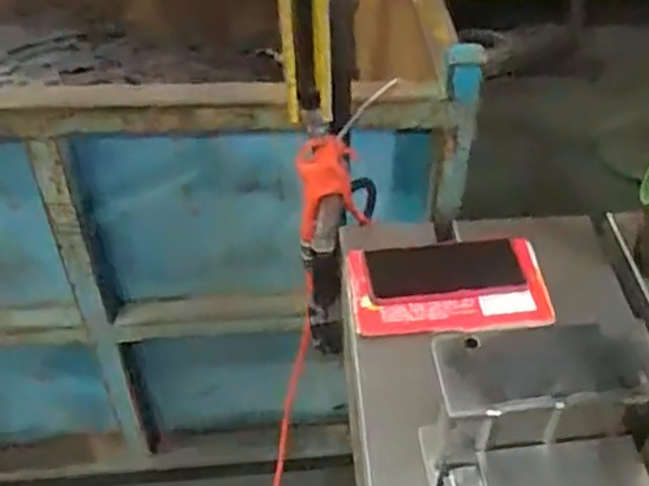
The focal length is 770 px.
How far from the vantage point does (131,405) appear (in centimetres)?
153.2

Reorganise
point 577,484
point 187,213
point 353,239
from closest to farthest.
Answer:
point 577,484, point 353,239, point 187,213

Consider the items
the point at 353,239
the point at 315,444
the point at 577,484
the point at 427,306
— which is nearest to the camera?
the point at 577,484

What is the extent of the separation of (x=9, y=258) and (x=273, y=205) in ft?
1.44

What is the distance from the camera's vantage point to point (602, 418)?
56.5 cm

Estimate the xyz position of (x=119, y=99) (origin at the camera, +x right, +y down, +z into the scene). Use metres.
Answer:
(-0.268, -0.187, 1.034)

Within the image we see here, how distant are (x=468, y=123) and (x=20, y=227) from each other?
0.70m

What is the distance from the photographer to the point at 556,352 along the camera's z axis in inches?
22.36

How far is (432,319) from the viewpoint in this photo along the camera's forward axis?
2.510 feet

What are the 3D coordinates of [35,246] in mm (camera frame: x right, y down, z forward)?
(-458, 6, 1249)

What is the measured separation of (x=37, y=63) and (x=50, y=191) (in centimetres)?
86.0

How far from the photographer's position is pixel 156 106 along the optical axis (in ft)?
3.41

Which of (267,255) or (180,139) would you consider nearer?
(180,139)

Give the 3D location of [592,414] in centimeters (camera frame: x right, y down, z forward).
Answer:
(19.9, 12.8, 56.1)

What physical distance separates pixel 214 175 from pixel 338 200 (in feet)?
1.00

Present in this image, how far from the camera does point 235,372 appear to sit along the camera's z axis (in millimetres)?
1492

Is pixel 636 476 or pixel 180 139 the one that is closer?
pixel 636 476

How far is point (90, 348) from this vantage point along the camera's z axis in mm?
1361

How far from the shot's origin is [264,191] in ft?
3.87

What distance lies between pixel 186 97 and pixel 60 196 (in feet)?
0.83

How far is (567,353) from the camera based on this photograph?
56.6 centimetres

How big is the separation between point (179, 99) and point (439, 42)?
0.43 metres
